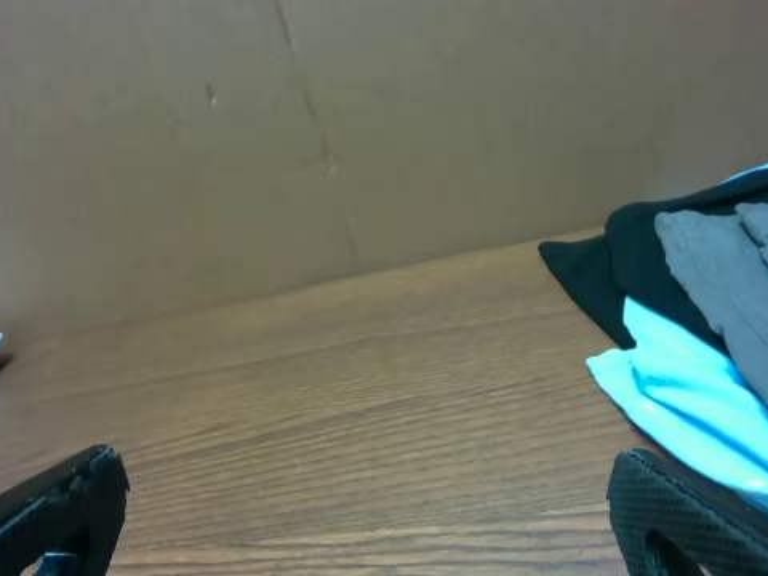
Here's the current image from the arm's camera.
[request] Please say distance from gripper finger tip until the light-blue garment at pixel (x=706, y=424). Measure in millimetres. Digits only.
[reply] 284
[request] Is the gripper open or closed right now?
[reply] The gripper is open, with its two jaws wide apart.
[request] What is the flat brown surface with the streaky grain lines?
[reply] A wood-grain tabletop
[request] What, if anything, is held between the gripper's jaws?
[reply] Nothing
